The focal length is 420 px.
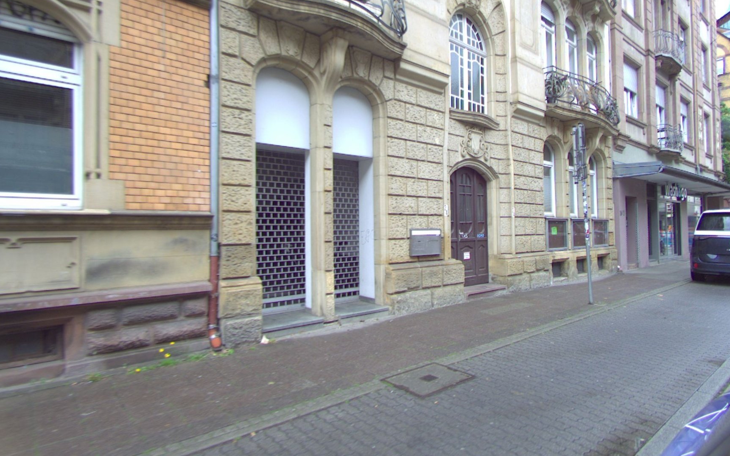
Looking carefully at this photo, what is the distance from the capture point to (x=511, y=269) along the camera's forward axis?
29.9ft

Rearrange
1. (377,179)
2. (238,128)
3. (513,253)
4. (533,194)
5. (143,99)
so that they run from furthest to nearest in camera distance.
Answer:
(533,194) → (513,253) → (377,179) → (238,128) → (143,99)

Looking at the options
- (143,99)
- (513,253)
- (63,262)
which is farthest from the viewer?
(513,253)

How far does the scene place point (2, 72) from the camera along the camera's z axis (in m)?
3.99

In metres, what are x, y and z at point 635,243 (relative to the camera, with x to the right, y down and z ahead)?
(9.30, 0.51, 14.59)

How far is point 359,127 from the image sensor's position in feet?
22.5

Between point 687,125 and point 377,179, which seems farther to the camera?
point 687,125

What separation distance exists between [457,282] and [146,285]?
534 centimetres

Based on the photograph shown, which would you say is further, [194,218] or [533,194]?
[533,194]

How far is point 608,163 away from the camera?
13150 mm

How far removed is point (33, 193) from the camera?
13.6ft

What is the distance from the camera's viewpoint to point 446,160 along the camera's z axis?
7.87 meters

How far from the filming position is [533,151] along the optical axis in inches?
396

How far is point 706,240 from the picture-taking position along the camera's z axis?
10898 millimetres

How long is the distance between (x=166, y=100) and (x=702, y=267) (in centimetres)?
1281

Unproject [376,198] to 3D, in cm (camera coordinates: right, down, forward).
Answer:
(20, -48, 699)

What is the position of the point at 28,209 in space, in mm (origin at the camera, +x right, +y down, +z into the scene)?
(-3132, -168, 3881)

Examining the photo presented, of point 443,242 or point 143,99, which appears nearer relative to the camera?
point 143,99

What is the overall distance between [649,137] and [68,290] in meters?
18.2

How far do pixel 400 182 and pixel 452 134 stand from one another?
75.7 inches

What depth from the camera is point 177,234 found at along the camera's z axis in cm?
480

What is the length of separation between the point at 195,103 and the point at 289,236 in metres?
3.30

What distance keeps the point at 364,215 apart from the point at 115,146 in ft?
13.2
